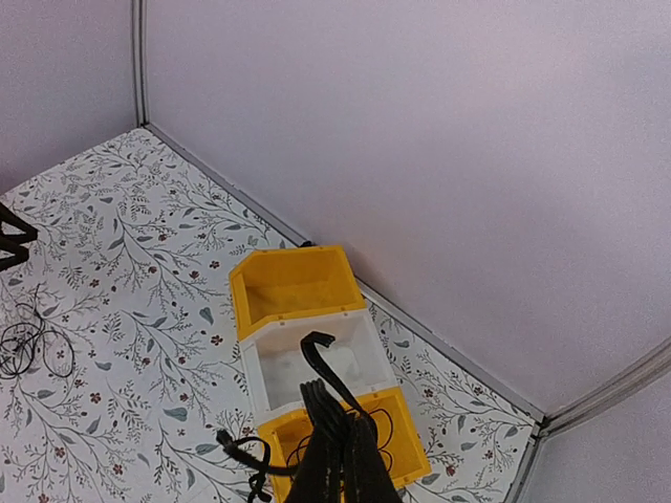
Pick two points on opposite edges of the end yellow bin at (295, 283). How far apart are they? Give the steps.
Actual span: about 18.0 cm
Edges: (233, 299), (351, 268)
Span in the image = sqrt((351 - 233)^2 + (299 - 268)^2) = 122 px
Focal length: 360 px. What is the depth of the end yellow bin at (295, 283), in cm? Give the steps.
Distance from the camera = focal length * actual span / span in the image = 360 * 18.0 / 122 = 53.1 cm
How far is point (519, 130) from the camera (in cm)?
35.5
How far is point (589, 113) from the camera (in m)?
0.294
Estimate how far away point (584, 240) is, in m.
0.364
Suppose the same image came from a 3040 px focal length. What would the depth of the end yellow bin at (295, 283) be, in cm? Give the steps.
Distance from the camera = focal length * actual span / span in the image = 3040 * 18.0 / 122 = 448.5 cm
